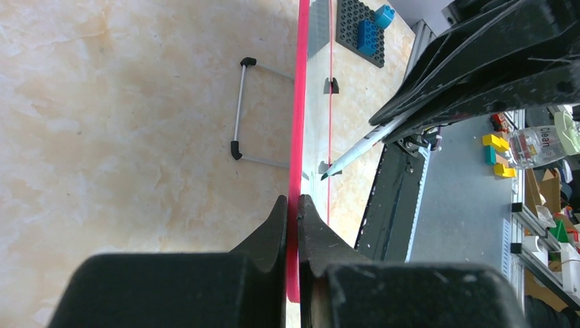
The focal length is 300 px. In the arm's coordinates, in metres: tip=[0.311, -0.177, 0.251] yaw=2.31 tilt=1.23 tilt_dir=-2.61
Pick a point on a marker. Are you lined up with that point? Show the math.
Marker: pixel (381, 131)
Going straight down, the gripper lands at: (189, 231)
Gap right in the image ≈ 0.079 m
Gap up in the image ≈ 0.061 m
Image right, in the arm's axes = (cos(yaw), sin(yaw)) = (cos(2.31), sin(2.31)) = (-0.674, 0.739)
Image up, in the arm's axes = (-sin(yaw), cos(yaw)) = (-0.739, -0.674)
Move = gap right × image right + gap up × image up = 0.079 × (-0.674, 0.739) + 0.061 × (-0.739, -0.674) = (-0.098, 0.017) m
Goal = tip + move = (0.311, -0.177) + (-0.098, 0.017) = (0.213, -0.160) m
Length of the move = √((-0.098)² + 0.017²) = 0.099 m
Lined up (within 0.02 m)? 0.099 ≥ 0.02, so no
